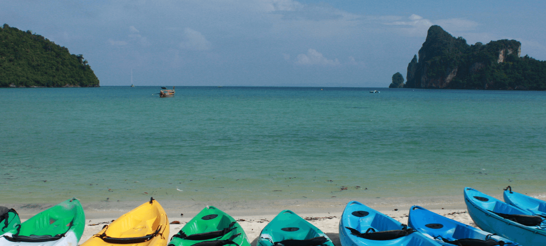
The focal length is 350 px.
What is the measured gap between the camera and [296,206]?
8.09m

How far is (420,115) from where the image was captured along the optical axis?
1247 inches

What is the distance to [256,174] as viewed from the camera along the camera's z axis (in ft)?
35.3

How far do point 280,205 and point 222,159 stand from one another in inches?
198

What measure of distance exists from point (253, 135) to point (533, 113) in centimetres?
2909

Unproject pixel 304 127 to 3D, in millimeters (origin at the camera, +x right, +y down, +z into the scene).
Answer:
(2158, 294, 22897)

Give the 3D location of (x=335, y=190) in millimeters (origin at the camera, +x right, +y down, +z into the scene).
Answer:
(1713, 1842, 9226)

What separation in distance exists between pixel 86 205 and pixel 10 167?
5393 mm

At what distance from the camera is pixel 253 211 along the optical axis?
307 inches

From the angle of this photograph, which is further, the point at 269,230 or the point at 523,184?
the point at 523,184

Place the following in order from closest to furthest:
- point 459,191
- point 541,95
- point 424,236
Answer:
point 424,236
point 459,191
point 541,95

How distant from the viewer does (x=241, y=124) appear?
24.4 m

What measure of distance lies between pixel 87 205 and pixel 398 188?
788 cm

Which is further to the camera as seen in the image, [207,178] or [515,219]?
[207,178]

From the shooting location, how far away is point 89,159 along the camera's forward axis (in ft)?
42.6

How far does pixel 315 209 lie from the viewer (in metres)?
7.84

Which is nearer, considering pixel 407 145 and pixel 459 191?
pixel 459 191

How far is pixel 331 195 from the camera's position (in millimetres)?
8849

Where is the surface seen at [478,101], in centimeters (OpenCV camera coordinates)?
(3398, -356, 5563)

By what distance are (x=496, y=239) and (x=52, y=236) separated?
20.5 feet

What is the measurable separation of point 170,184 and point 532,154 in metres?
13.9

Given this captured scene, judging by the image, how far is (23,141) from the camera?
1675 centimetres

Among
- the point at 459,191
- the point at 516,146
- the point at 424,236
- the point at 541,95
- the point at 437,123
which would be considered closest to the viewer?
the point at 424,236
